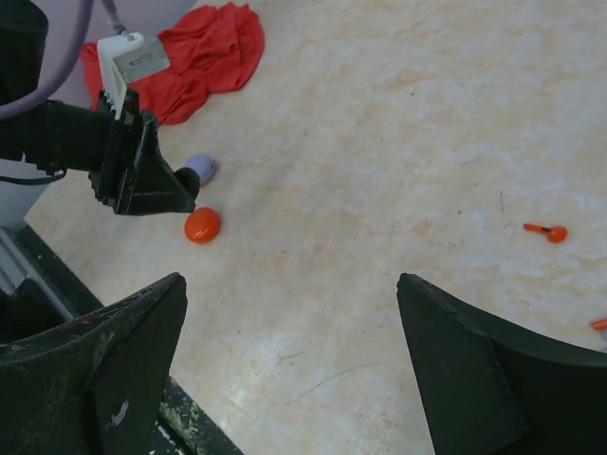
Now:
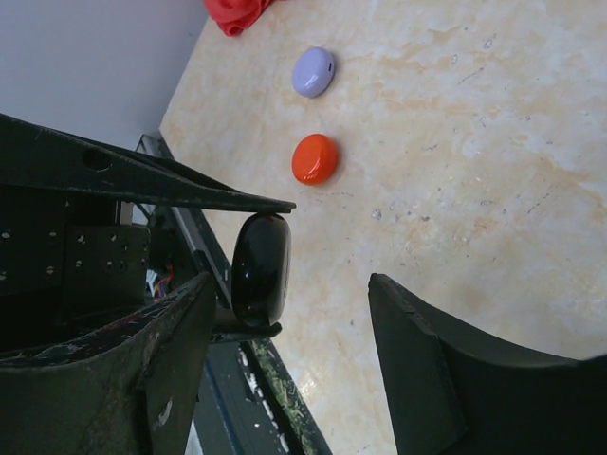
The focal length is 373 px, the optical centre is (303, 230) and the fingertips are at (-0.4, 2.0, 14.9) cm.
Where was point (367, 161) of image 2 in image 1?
[242, 223]
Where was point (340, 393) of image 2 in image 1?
[232, 387]
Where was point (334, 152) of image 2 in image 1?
[217, 220]
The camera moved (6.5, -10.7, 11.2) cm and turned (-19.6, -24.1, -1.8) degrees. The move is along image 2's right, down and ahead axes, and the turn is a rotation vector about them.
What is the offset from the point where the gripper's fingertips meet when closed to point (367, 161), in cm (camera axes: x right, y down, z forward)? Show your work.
In image 1: (242, 223)
Lens distortion: small
With the camera's turn undone = (242, 223) rotated by (19.6, 24.1, 1.8) degrees = (407, 86)
Shift in y = 86 - 161 = -75 px
Pixels from centre = 86 - 230 = -144 px
Depth = (focal length × move down - pixels from centre × move ahead) / shift = (373 × (-10.7) - (-144) × 11.2) / (-75) = (-3991.1 - (-1612.8)) / (-75) = -2378.3 / (-75) = 31.7 cm
Right of the camera = (x - centre x) × depth / focal length = (367 - 303) × 31.7 / 373 = 5.4 cm
Down from the camera = (y - centre y) × depth / focal length = (161 - 230) × 31.7 / 373 = -5.9 cm
From the fingertips = (right, down, depth) - fingertips = (5.4, -5.9, 31.7) - (-0.4, 2.0, 14.9) = (5.8, -7.9, 16.8) cm
Between the fingers? no
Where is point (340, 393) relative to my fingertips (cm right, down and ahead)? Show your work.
In image 1: (232, 387)
Lens distortion: small
With the camera's turn undone = (232, 387) rotated by (19.6, 24.1, 1.8) degrees = (390, 250)
Shift in y = 250 - 393 = -143 px
Pixels from centre = 250 - 230 = 20 px
Depth = (focal length × move down - pixels from centre × move ahead) / shift = (373 × (-10.7) - 20 × 11.2) / (-143) = (-3991.1 - 224) / (-143) = -4215.1 / (-143) = 29.5 cm
Right of the camera ≈ 3.0 cm
Down from the camera ≈ 13.0 cm
From the fingertips = (right, down, depth) - fingertips = (3.0, 13.0, 29.5) - (-0.4, 2.0, 14.9) = (3.4, 11.0, 14.6) cm
Between the fingers? no
